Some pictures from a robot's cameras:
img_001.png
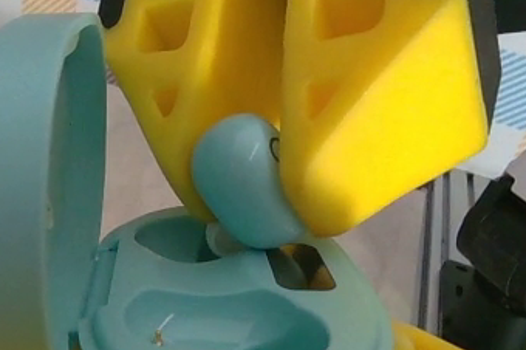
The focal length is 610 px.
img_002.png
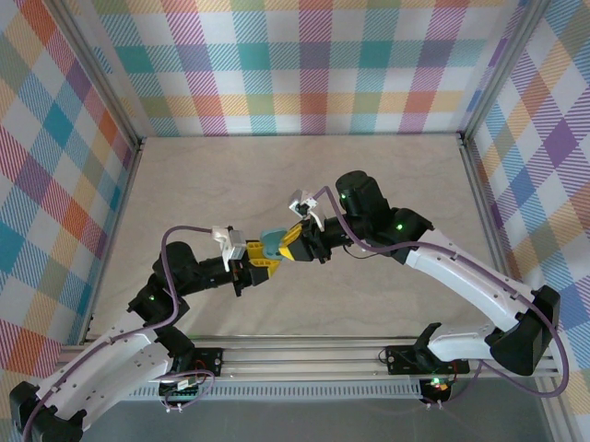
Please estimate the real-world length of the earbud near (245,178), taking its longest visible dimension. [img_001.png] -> 0.019 m
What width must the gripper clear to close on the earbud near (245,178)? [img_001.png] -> 0.011 m
